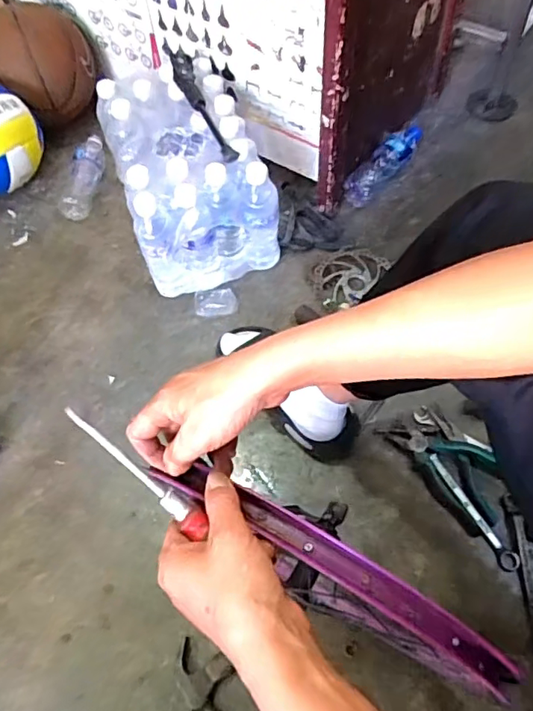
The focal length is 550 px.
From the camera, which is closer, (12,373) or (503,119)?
(12,373)

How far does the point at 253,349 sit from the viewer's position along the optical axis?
406mm

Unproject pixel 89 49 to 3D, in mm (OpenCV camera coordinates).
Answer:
(-383, -661, 1199)

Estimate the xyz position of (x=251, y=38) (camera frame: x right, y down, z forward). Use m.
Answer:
(-0.026, -0.546, 0.955)

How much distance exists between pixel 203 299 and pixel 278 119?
0.380m

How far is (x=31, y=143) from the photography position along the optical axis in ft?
3.577

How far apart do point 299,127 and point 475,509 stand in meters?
0.739

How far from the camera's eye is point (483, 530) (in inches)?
31.00

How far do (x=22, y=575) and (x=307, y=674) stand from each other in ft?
2.012

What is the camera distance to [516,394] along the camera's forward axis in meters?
0.414

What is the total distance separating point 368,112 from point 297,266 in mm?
341

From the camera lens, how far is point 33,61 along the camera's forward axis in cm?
108.5

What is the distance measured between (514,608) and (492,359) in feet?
1.744

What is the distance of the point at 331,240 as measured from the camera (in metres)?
1.057

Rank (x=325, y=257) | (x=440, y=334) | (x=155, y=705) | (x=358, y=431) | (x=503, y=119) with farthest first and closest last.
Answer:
1. (x=503, y=119)
2. (x=325, y=257)
3. (x=358, y=431)
4. (x=155, y=705)
5. (x=440, y=334)

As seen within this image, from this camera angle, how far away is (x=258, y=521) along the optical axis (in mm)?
415

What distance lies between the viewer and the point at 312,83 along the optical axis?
3.105 ft

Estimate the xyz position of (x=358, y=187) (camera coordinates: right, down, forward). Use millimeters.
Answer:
(183, -334, 1102)

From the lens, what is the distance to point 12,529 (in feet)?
2.690

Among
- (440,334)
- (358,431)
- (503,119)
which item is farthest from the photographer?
(503,119)

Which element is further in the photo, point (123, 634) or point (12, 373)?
point (12, 373)

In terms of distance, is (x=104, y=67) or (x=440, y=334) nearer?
(x=440, y=334)

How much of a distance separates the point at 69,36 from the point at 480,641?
129.0 cm
